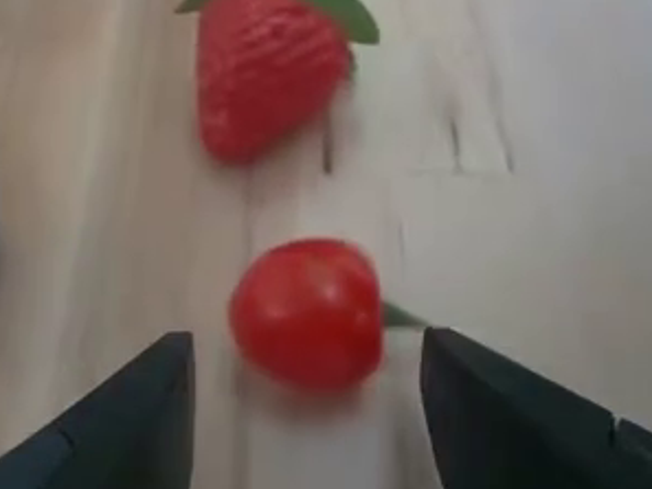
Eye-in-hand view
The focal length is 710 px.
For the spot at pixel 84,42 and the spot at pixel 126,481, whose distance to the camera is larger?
The spot at pixel 84,42.
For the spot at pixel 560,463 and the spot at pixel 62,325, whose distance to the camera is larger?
The spot at pixel 62,325.
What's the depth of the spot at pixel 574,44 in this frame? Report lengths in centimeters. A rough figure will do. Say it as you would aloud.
Seventeen centimetres.
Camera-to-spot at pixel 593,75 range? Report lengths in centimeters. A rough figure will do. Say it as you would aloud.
Sixteen centimetres.
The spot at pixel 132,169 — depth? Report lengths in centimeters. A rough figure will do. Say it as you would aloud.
Fifteen centimetres.
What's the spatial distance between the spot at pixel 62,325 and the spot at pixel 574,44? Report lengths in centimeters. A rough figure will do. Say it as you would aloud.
Thirteen centimetres.
